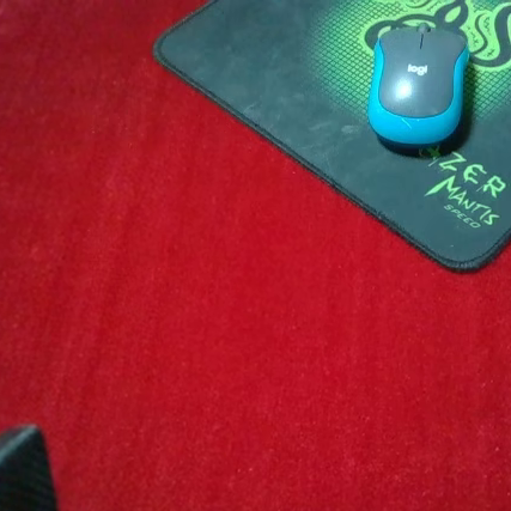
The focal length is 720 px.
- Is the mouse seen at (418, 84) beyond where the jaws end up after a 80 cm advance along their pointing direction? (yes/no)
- no
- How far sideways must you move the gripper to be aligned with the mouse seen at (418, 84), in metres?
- 0.051 m to the right
